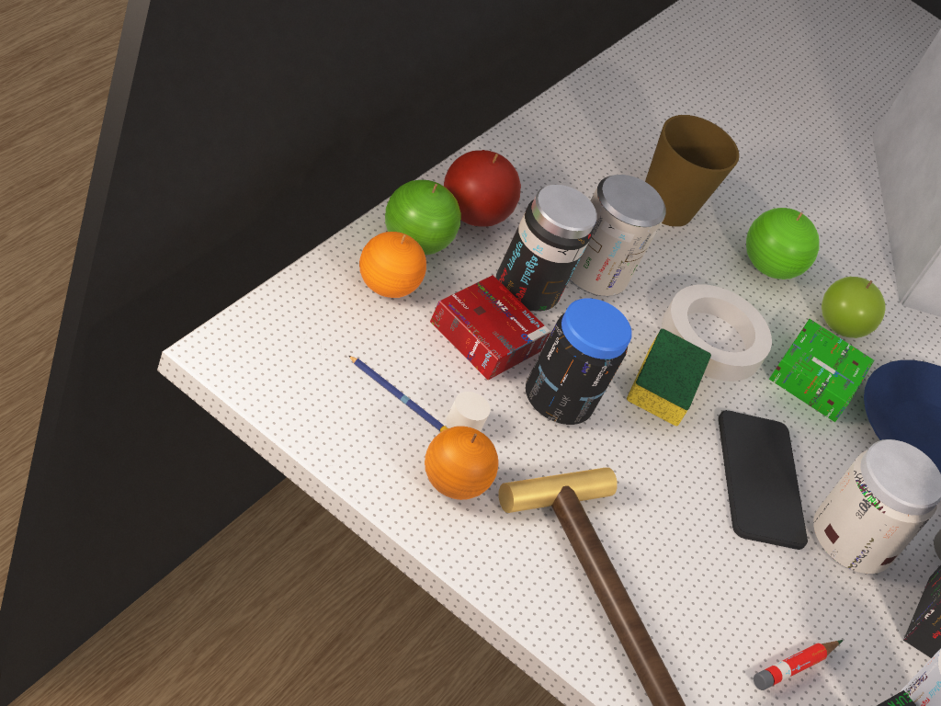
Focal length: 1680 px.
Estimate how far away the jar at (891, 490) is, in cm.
155.8
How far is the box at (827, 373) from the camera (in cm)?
168.0
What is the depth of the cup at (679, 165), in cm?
181.8
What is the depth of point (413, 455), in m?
1.508
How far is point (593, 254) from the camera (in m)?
1.693
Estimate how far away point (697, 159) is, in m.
1.857
